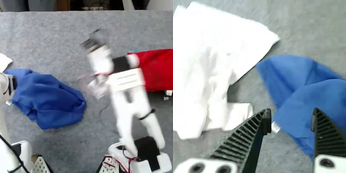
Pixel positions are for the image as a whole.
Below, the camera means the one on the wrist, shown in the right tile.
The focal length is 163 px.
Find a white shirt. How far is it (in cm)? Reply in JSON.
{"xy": [208, 69], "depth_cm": 26.1}
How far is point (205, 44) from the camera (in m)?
0.277
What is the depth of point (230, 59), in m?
0.293
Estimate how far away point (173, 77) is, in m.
0.248
